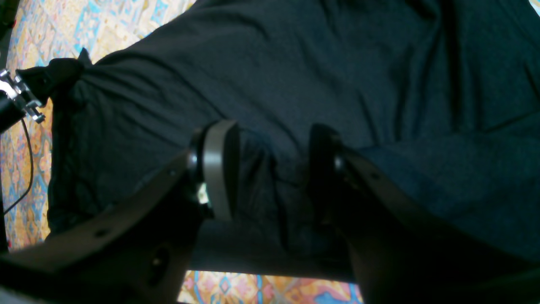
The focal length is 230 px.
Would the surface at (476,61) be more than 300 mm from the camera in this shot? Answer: no
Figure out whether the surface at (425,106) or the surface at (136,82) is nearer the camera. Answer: the surface at (425,106)
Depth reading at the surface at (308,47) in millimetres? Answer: 190 mm
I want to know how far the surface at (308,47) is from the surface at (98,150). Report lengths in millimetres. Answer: 308 mm
